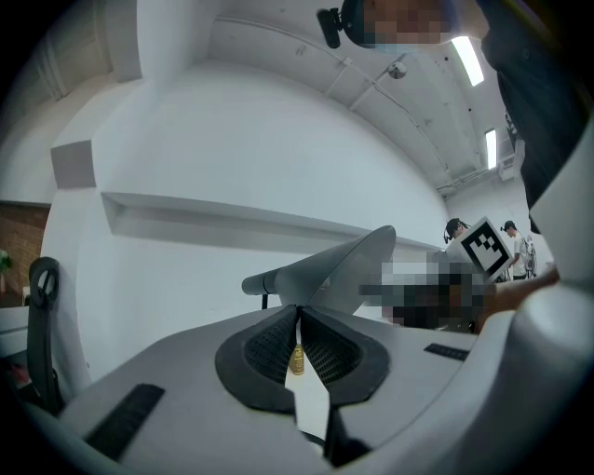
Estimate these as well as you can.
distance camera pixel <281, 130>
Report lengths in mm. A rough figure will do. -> About 737 millimeters.
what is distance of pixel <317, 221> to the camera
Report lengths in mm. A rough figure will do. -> About 715 millimeters.
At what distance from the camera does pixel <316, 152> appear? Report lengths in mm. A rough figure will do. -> About 810 millimeters.
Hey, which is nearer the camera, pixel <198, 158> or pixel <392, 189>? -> Pixel <198, 158>.
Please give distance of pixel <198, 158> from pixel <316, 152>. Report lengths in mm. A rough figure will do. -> About 667 millimeters.
